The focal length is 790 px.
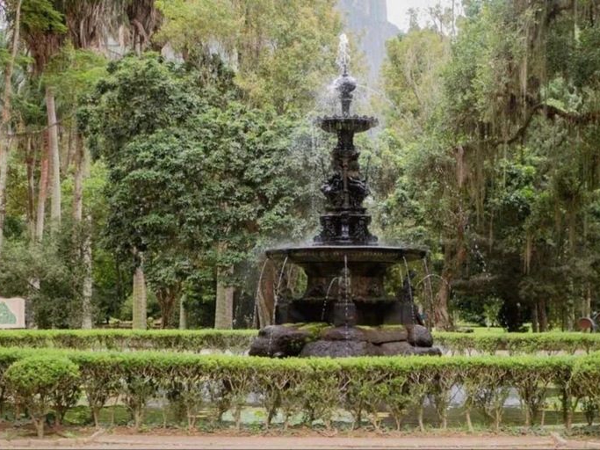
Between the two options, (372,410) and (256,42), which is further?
(256,42)

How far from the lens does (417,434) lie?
9516mm

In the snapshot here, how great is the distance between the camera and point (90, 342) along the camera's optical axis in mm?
18205

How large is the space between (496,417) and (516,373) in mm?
600

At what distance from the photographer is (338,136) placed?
14842mm

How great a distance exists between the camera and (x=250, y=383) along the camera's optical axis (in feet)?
32.3

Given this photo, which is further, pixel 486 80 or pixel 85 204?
pixel 85 204

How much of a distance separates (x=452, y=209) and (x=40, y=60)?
52.6 ft

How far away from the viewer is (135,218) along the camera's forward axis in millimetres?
24919

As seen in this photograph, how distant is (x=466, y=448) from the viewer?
28.4 ft

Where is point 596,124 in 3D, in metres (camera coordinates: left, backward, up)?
(-7.09, -18.96, 2.40)

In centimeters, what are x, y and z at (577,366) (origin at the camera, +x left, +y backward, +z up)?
(-338, -967, -173)

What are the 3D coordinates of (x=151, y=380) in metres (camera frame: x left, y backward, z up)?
(1.88, -9.95, -1.96)

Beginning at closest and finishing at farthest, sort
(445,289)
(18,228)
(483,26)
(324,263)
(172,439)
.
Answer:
(172,439), (324,263), (483,26), (445,289), (18,228)

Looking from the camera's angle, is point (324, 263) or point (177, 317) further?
point (177, 317)

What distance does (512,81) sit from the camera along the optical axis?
19713mm

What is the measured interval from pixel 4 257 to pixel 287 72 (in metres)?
12.2

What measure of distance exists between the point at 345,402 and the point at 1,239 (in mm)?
20930

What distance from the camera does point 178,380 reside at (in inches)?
393

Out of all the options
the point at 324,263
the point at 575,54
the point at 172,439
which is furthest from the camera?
the point at 575,54

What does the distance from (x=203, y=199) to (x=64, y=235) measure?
549cm

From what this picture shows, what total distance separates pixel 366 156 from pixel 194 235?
21.4 ft

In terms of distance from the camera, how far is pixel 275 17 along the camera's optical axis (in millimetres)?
30614
